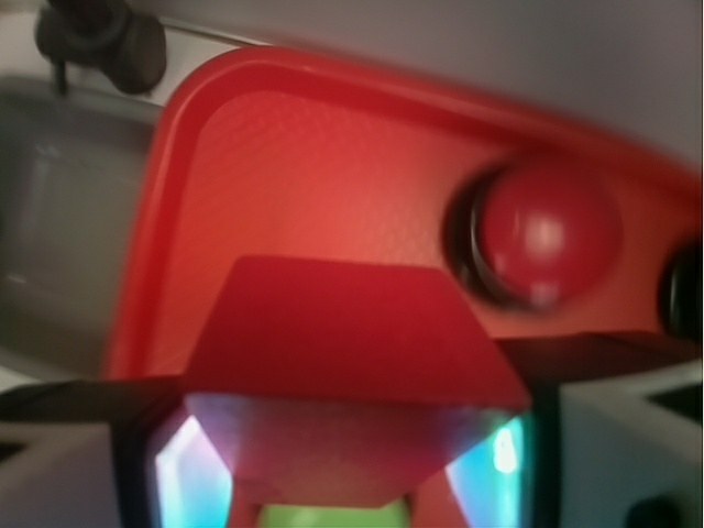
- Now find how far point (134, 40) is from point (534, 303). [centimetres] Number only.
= 21.4
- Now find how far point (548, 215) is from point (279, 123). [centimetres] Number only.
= 13.1
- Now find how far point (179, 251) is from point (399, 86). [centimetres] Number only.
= 13.4
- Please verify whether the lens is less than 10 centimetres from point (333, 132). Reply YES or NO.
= NO
